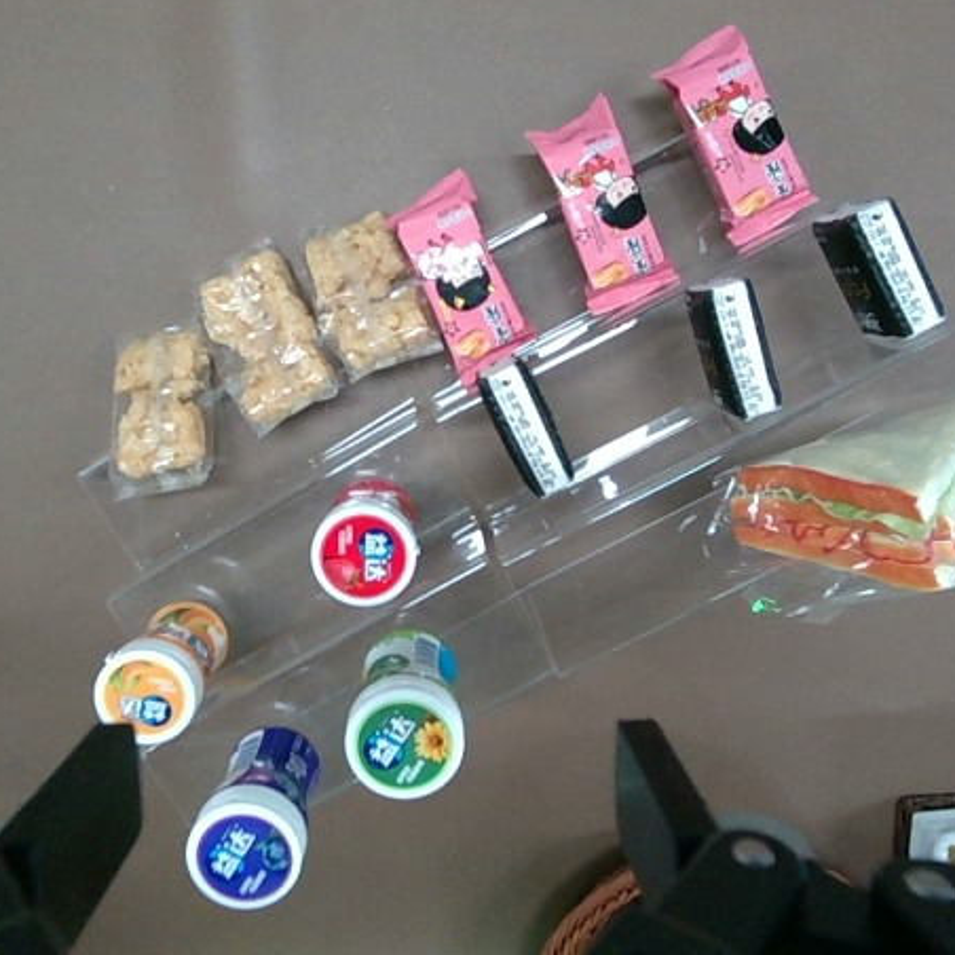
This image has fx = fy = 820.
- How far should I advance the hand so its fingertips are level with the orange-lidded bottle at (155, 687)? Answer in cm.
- 26.6 centimeters
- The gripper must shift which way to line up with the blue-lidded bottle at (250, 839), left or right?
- left
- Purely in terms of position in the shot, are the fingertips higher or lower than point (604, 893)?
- higher
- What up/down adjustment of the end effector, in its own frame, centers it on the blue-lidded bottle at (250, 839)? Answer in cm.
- 15.7 centimeters down
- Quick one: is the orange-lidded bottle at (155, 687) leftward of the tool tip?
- yes
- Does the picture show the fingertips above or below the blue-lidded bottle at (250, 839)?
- above
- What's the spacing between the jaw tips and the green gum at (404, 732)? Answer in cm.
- 23.0 centimeters
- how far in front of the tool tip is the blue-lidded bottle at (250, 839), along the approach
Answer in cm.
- 20.5 centimeters
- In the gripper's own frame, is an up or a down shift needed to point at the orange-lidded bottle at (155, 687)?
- down
